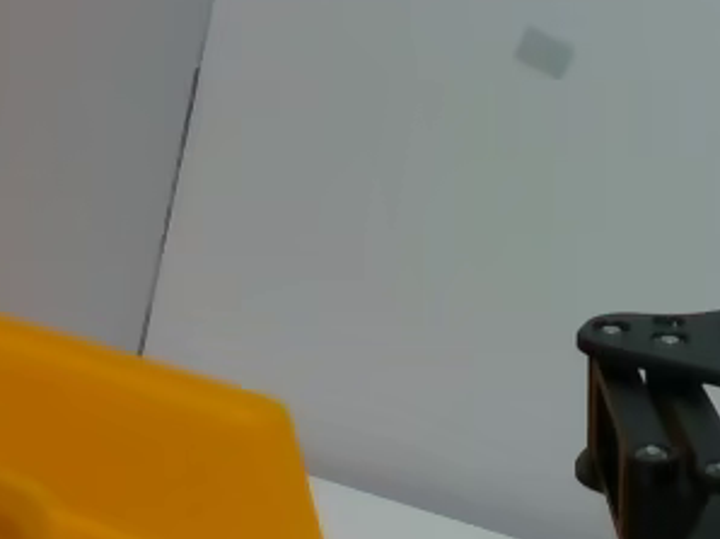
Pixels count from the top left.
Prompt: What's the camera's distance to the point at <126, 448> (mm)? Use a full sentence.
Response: From the look of it, the point at <126, 448> is 532 millimeters from the camera.

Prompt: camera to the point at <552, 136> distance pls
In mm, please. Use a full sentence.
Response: The camera depth at the point at <552, 136> is 827 millimeters.

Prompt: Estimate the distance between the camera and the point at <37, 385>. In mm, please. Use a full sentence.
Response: In this image, the depth of the point at <37, 385> is roughly 545 millimeters.

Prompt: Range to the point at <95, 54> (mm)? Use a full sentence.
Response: In camera coordinates, the point at <95, 54> has a depth of 752 millimeters.

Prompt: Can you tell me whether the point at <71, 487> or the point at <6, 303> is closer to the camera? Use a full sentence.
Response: Of the point at <71, 487> and the point at <6, 303>, the camera is closer to the point at <71, 487>.

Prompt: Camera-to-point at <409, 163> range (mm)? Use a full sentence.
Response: Seen from the camera, the point at <409, 163> lies at a depth of 849 millimeters.

